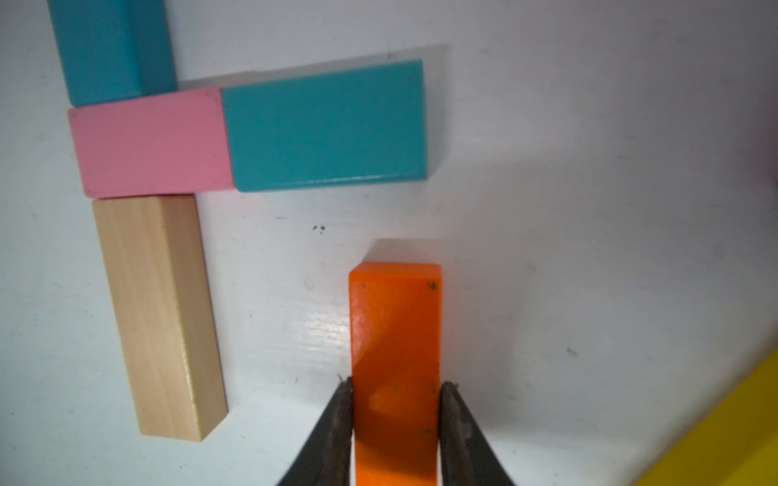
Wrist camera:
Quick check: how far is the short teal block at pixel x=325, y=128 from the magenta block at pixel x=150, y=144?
6.0 centimetres

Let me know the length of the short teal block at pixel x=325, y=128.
6.0 centimetres

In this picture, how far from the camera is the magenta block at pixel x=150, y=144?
8.8 centimetres

